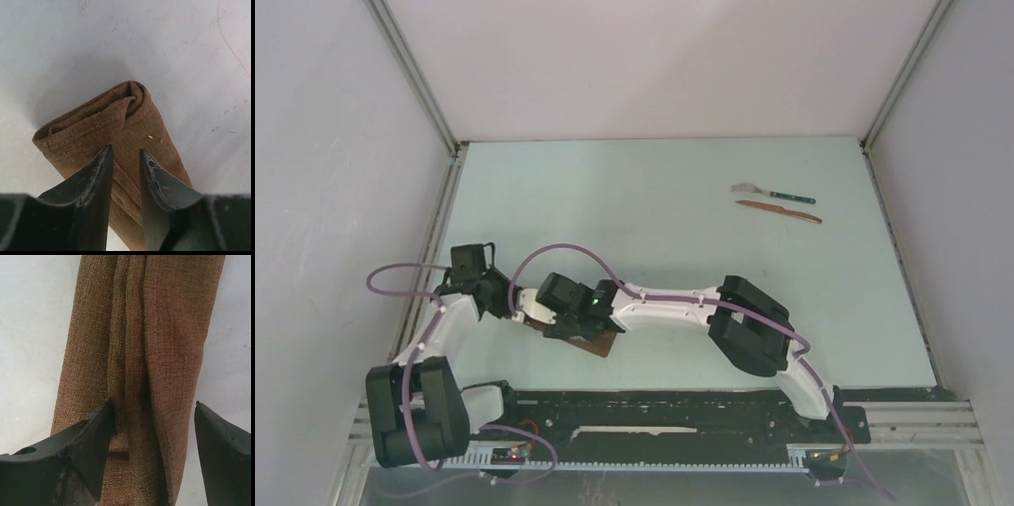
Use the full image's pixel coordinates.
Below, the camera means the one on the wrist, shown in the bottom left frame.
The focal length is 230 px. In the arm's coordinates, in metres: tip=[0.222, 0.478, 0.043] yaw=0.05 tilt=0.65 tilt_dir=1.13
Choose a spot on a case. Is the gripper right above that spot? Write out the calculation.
Case: at (152, 318)
Going straight down, the gripper lands at: (153, 406)
Gap right in the image ~ -0.001 m
Gap up in the image ~ 0.056 m
Image right, in the arm's axes = (cos(yaw), sin(yaw)) = (cos(0.05), sin(0.05)) = (0.999, 0.050)
Image up, in the arm's axes = (-sin(yaw), cos(yaw)) = (-0.050, 0.999)
Move = gap right * image right + gap up * image up = -0.001 * (0.999, 0.050) + 0.056 * (-0.050, 0.999) = (-0.004, 0.056) m
Target = tip + move = (0.222, 0.478) + (-0.004, 0.056) = (0.218, 0.534) m
Distance to move = sqrt((-0.004)**2 + 0.056**2) = 0.056 m
Lined up (within 0.02 m)? 0.056 >= 0.02, so no
